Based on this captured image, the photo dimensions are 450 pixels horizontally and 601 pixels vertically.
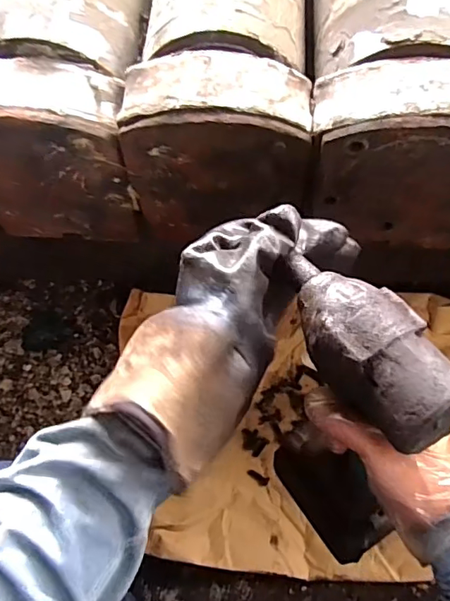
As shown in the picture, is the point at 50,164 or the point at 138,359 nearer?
the point at 138,359

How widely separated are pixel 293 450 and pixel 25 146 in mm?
340

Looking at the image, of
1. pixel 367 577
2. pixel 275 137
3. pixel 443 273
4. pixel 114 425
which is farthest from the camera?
pixel 443 273

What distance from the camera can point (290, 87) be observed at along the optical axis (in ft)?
1.405

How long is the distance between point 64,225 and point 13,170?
9.5 centimetres

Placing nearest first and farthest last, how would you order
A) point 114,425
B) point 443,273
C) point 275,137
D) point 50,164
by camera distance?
point 114,425 < point 275,137 < point 50,164 < point 443,273

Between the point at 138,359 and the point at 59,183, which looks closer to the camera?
the point at 138,359

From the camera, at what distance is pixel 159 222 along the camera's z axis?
543mm

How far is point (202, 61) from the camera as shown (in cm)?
42.4

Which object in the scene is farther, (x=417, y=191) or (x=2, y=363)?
(x=2, y=363)

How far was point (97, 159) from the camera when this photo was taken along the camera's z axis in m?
0.448

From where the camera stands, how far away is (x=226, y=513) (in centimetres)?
70.3

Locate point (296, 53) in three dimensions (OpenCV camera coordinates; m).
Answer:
(0.066, -0.225, 0.468)

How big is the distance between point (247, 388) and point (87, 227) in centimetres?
30.4

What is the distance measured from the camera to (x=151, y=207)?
0.517 metres

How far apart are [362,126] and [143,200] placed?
22.0 centimetres

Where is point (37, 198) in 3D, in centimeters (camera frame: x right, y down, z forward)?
(-17.9, -9.8, 49.9)

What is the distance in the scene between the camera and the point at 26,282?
90.1 centimetres

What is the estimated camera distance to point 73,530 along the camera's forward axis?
0.275m

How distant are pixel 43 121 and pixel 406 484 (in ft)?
1.234

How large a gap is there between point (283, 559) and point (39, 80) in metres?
0.638

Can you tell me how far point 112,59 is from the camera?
1.551 ft

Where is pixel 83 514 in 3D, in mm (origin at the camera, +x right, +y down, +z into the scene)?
(-78, 118, 283)
